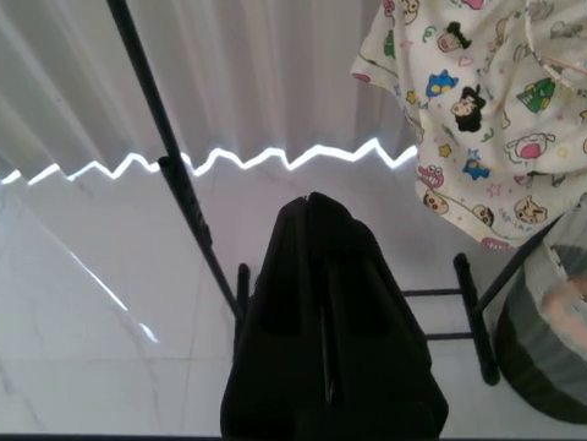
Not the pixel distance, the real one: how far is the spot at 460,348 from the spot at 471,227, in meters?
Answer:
0.6 metres
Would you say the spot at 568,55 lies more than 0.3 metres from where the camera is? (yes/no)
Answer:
yes
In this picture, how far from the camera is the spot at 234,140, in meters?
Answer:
1.5 metres
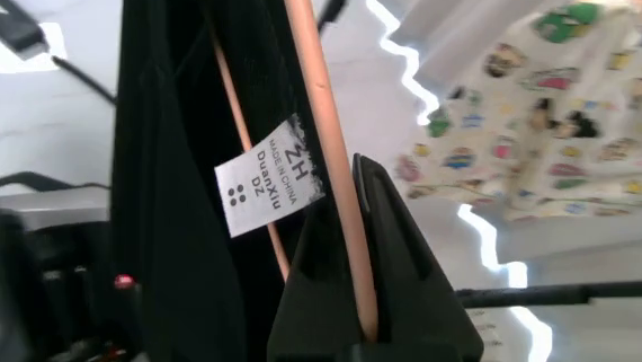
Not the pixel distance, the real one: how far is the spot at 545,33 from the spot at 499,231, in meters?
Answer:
1.2 metres
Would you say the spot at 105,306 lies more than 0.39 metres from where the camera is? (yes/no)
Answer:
yes
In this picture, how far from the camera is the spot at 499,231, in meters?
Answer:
1.4 metres
